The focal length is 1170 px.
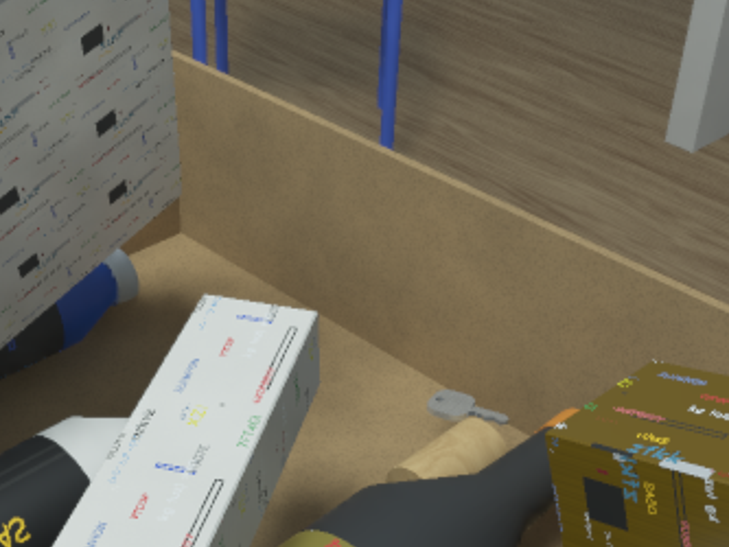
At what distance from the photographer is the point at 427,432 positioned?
23.01 inches

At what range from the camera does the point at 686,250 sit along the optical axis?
2.313 metres

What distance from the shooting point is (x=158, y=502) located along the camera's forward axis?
0.367m

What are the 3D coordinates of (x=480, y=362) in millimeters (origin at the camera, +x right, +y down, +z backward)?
(59, 45, -590)

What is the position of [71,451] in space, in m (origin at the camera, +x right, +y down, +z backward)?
(-0.118, 0.072, -0.470)

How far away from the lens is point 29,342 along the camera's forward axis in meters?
0.589

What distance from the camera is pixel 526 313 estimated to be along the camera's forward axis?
55.5 centimetres

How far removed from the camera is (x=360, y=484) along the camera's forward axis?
0.550 m

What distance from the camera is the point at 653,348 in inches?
20.06

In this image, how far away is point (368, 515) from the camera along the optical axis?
16.80 inches

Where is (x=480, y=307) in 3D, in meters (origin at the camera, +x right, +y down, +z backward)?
(0.057, 0.017, -0.576)

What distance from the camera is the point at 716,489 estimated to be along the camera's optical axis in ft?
1.180
